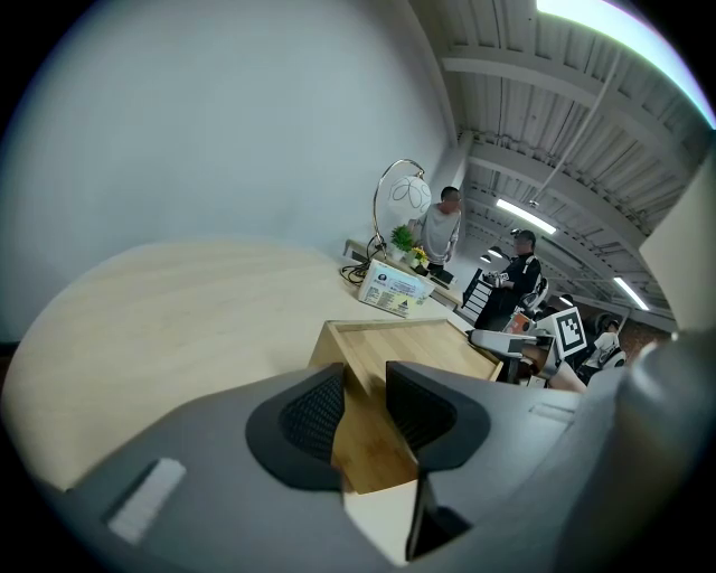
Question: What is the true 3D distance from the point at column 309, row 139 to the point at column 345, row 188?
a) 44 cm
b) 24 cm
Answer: a) 44 cm

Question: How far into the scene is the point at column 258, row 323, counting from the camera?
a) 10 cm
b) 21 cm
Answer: b) 21 cm

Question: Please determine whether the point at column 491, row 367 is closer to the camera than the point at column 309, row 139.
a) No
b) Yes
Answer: b) Yes

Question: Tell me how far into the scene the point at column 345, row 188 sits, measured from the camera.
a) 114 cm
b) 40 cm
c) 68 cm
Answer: a) 114 cm

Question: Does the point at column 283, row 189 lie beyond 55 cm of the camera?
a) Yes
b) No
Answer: a) Yes

